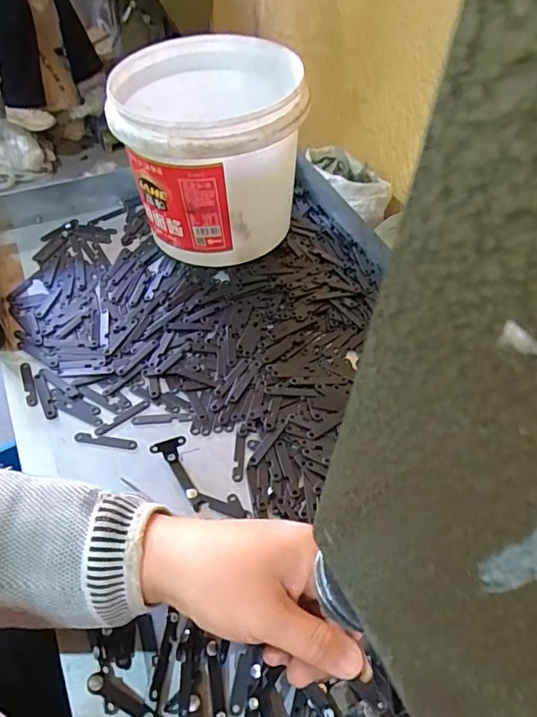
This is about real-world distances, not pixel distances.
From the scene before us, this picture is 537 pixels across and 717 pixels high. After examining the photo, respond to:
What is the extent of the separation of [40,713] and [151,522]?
1.180 feet

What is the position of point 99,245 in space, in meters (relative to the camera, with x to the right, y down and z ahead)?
(-0.192, -0.127, 0.583)

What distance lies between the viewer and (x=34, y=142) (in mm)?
2126

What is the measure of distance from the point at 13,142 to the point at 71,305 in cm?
196.3

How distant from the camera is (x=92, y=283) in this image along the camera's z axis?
0.543 m

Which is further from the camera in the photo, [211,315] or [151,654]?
[211,315]

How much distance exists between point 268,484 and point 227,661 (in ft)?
0.423

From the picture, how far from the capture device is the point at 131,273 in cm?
55.2

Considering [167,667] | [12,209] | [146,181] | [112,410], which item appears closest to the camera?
[167,667]

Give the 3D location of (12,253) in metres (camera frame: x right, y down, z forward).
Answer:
(-0.283, -0.115, 0.564)

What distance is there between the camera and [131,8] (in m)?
2.075

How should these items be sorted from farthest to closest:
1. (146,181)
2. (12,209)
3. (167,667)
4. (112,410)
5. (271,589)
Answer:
(12,209), (146,181), (112,410), (167,667), (271,589)

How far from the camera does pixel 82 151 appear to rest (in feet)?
7.375

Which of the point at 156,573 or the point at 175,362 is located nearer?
the point at 156,573

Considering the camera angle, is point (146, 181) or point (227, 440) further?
point (146, 181)

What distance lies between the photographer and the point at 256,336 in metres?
0.497

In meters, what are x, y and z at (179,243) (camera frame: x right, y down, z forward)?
(-0.097, -0.121, 0.553)

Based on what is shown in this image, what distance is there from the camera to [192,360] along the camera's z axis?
1.543 feet

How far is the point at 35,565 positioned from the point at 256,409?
0.727 ft

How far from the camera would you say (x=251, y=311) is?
0.517m

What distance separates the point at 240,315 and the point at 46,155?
2.045 meters

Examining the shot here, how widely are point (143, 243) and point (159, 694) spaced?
1.492 ft

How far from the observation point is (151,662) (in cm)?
30.2
